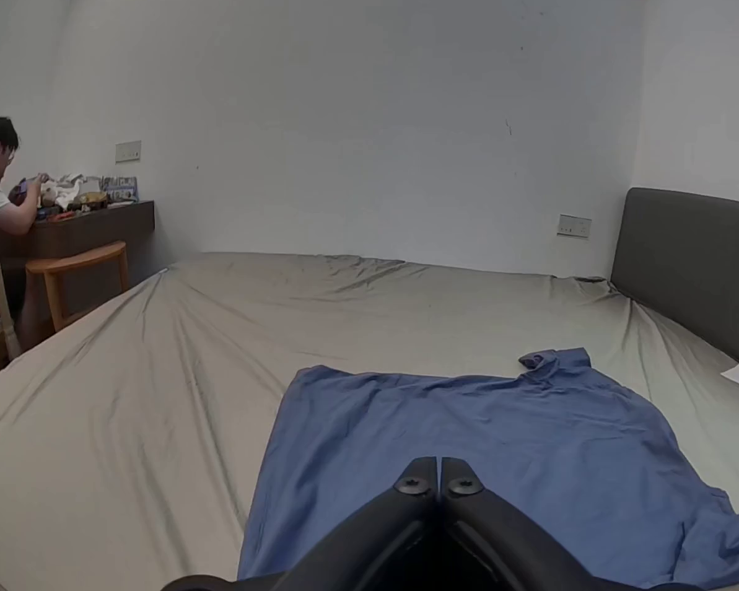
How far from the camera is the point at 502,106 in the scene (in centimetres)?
130.1

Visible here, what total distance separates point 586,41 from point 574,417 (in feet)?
5.489

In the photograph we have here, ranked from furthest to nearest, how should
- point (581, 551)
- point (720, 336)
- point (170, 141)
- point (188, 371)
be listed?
point (170, 141), point (720, 336), point (188, 371), point (581, 551)

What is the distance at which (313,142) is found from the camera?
140.6 centimetres

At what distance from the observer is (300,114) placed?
1373 millimetres

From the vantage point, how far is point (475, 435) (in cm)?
49.6

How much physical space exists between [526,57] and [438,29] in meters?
0.403

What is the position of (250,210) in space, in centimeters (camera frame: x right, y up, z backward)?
(-53.9, 37.4, -151.1)

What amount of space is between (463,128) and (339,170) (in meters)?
0.549

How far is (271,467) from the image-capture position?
1.390 feet

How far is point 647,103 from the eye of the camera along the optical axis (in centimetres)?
115.8

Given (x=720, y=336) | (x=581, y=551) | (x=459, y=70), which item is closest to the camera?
(x=581, y=551)

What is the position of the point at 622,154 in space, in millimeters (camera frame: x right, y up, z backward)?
(1176, 704, -1299)

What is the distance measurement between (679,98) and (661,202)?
504mm

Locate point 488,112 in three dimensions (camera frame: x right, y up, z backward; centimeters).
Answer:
(47.4, 79.0, -131.5)

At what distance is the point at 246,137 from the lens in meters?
1.413

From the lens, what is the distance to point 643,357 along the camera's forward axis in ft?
2.383

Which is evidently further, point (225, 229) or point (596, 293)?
point (225, 229)

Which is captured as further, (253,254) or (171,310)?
(253,254)

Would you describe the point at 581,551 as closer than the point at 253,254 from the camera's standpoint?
Yes

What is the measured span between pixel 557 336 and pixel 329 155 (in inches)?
44.59

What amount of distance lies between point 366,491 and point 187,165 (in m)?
1.598

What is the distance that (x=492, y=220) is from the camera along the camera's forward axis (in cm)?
146.0
